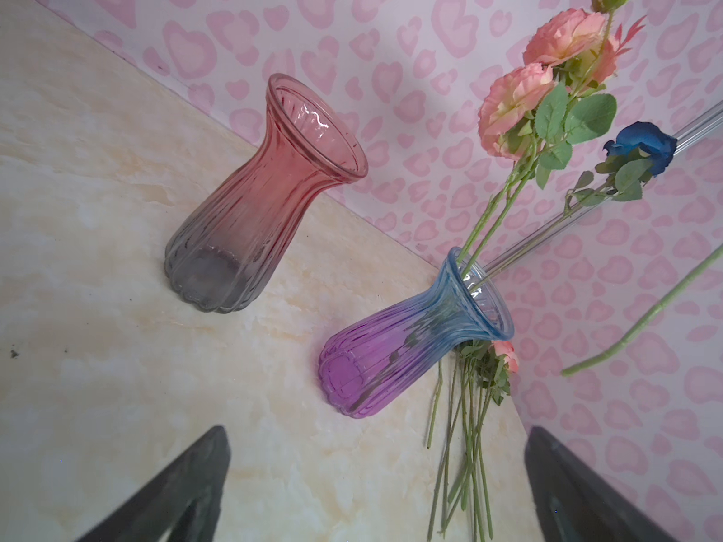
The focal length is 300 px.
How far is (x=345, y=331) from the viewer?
0.380 metres

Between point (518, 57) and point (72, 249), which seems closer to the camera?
point (72, 249)

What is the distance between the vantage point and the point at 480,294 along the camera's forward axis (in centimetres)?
33.0

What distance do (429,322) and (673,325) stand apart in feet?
2.288

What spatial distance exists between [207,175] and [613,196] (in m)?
0.532

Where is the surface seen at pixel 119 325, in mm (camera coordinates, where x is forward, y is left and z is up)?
(272, 209, -44)

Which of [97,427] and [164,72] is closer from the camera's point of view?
[97,427]

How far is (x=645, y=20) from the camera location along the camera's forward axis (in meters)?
0.541

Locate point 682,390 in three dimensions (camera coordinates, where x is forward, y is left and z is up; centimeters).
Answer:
(59.3, -65.8, -22.9)

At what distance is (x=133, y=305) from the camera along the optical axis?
0.287m

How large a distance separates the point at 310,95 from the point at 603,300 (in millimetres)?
838

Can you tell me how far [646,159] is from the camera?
333 millimetres

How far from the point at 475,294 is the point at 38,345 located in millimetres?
374

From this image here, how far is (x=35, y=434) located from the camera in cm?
20.6

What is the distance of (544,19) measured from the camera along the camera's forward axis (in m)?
0.522

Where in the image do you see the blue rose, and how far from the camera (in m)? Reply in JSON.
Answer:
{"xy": [640, 146], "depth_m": 0.341}

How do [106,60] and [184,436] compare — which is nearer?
[184,436]

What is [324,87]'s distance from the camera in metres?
0.550
